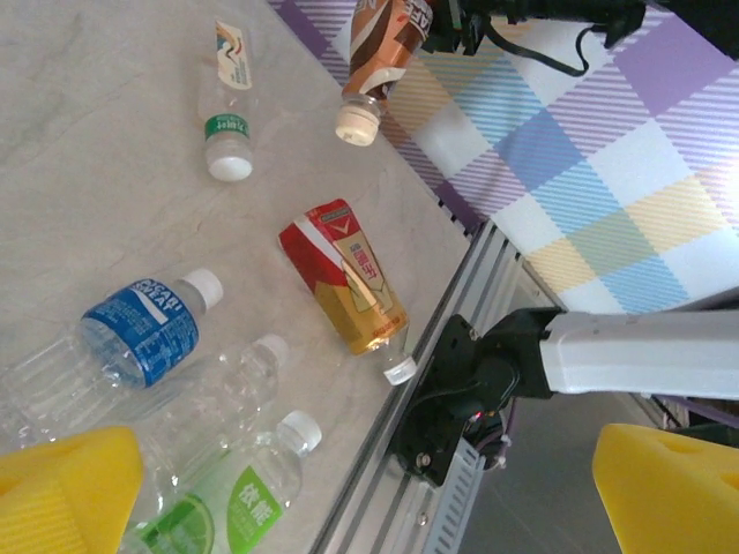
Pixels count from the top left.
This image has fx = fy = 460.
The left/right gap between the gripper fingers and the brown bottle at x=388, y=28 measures 1.8 cm to the right.
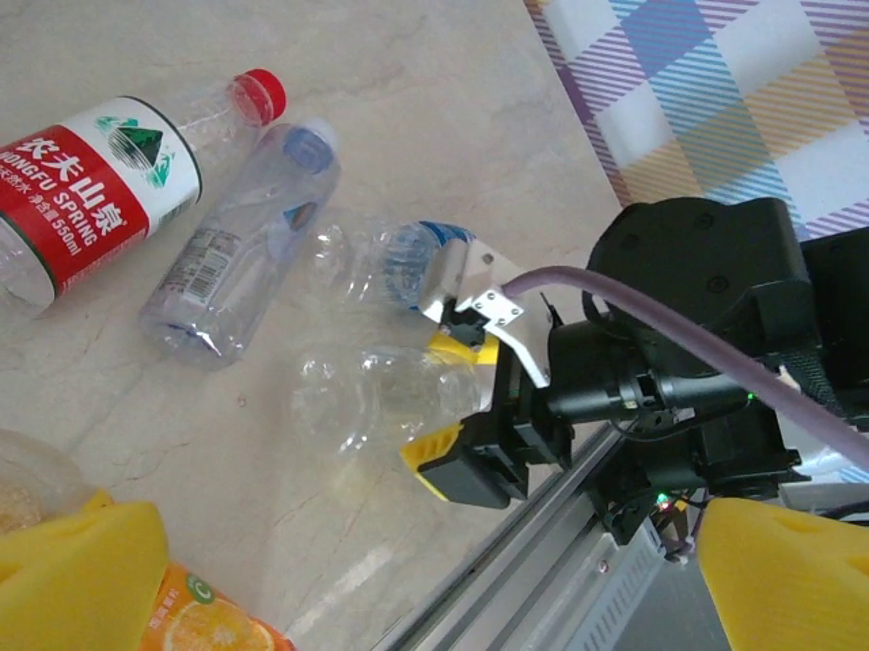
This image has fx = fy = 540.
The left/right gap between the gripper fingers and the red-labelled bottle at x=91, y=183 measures 14.6 cm to the left.
